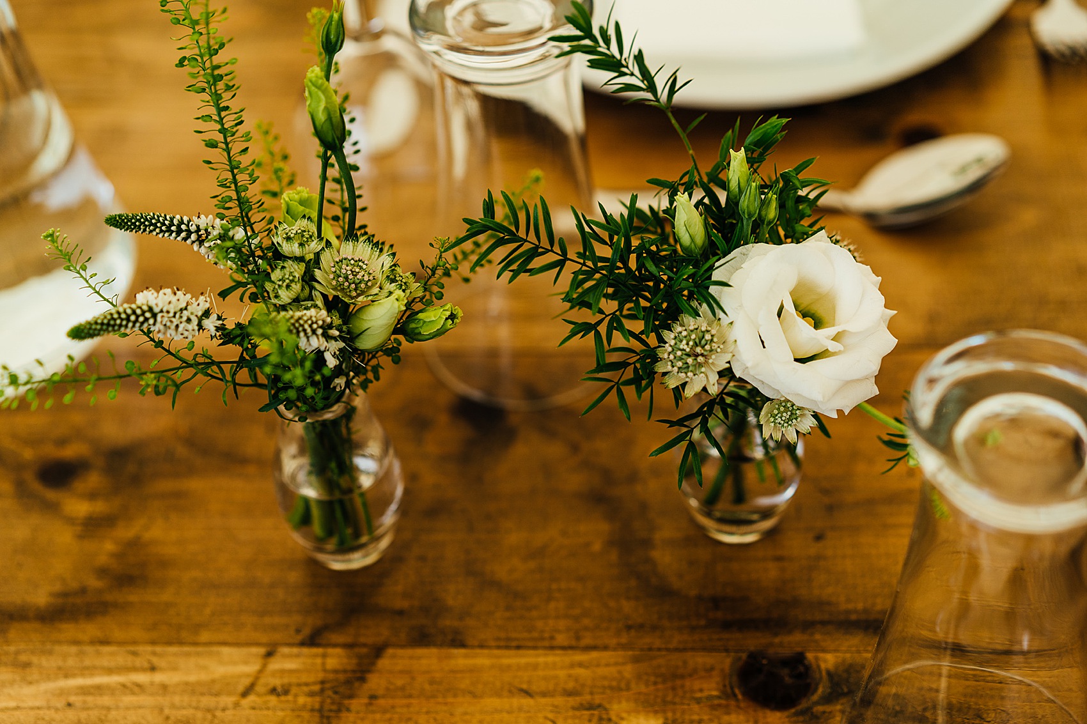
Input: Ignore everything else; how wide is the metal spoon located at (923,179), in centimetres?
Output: 3.4 cm.
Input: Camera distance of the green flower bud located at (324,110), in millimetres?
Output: 407 mm.
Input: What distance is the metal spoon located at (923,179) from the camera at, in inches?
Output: 25.1 in.
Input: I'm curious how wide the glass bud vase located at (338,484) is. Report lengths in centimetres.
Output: 4.6 cm.
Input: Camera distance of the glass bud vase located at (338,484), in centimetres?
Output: 48.9 cm.
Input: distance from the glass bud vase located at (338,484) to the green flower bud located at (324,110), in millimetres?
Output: 145 mm.
